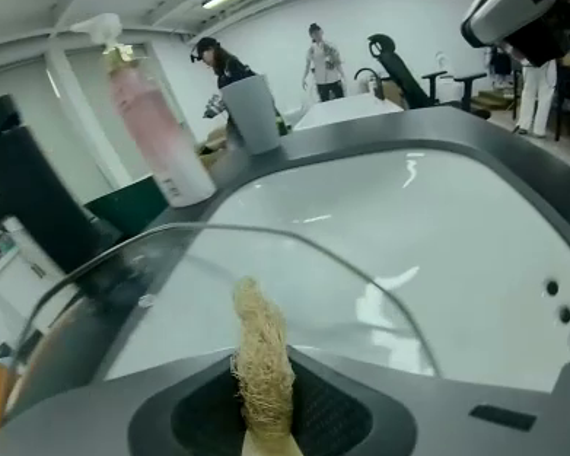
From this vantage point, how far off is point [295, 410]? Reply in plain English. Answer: About 8.1 centimeters.
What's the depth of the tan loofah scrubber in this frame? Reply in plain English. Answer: Roughly 7.8 centimeters from the viewpoint.
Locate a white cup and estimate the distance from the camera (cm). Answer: [252, 112], 31.2 centimeters
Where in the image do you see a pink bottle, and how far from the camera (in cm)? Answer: [149, 109], 19.5 centimeters
